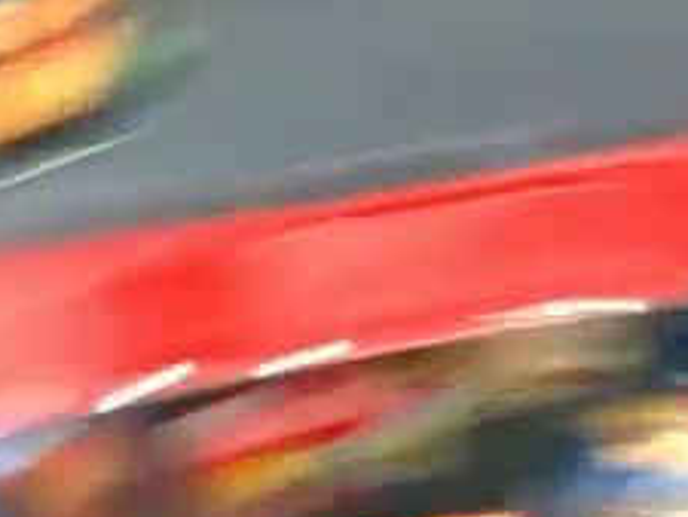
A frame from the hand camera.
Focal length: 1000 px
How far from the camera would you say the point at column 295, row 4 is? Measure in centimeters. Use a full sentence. Relative to the camera, the point at column 295, row 4 sits at a depth of 27.7 cm.
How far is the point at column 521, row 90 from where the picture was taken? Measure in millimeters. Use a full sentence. In camera coordinates, the point at column 521, row 90 has a depth of 254 mm.
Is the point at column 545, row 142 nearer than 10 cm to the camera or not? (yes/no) no
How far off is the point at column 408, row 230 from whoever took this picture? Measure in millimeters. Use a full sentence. The point at column 408, row 230 appears at a camera distance of 234 mm.
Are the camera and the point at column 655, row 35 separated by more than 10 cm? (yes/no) yes
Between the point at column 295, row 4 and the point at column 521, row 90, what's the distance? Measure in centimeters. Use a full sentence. A straight line from the point at column 295, row 4 to the point at column 521, row 90 would be 6.9 cm long.
